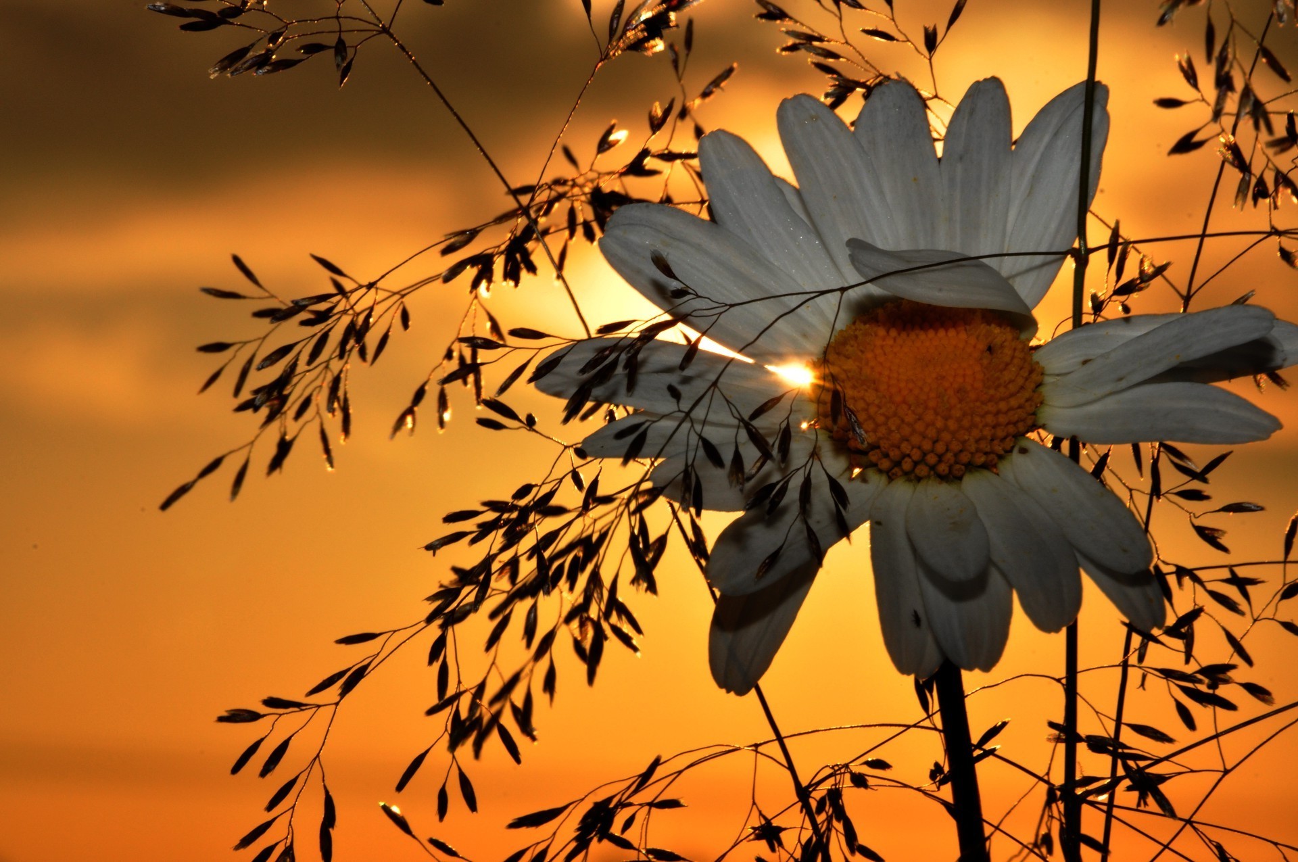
Compute the depth of the flower disc florets in camera coordinates. Roughly is fine. Don't use digits.
ten centimetres
What's your best estimate of how long the daisy petal at (656, 376) is? Roughly is fine. Don't use digits.
two centimetres
The flower disc florets at (927, 389) and the daisy petal at (656, 376): distance? Roughly is fine. Don't use digits.
two centimetres
